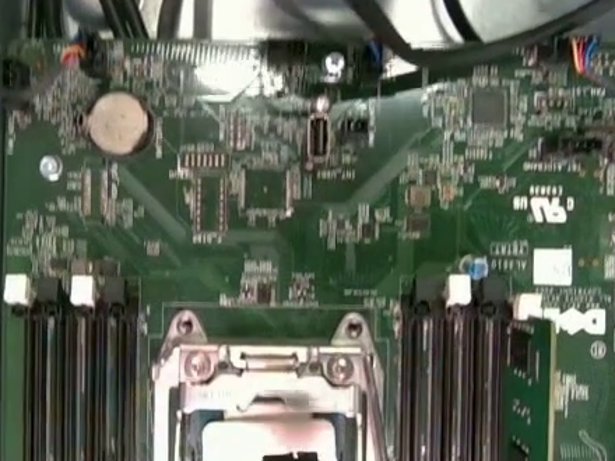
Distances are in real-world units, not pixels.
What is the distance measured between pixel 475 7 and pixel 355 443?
159mm

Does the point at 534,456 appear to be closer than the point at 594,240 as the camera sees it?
Yes

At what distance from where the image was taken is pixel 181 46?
18.6cm

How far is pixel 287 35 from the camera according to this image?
202mm

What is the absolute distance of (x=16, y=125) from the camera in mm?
181

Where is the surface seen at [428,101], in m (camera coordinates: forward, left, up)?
(0.191, -0.040, 0.043)

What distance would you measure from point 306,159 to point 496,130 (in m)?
0.07

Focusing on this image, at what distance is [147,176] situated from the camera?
183 mm

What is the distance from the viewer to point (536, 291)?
191 mm

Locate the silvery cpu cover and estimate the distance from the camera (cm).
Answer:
(266, 383), 17.7 cm

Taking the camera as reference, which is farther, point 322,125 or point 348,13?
point 348,13

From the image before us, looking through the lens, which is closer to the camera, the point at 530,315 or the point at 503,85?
the point at 530,315

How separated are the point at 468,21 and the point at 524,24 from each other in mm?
26

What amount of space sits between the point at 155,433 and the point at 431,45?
0.17 meters

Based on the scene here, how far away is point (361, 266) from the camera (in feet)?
0.61

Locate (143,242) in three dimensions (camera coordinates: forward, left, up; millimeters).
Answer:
(182, 55, -4)

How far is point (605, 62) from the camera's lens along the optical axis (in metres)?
0.20

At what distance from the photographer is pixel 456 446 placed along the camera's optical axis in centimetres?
18.4
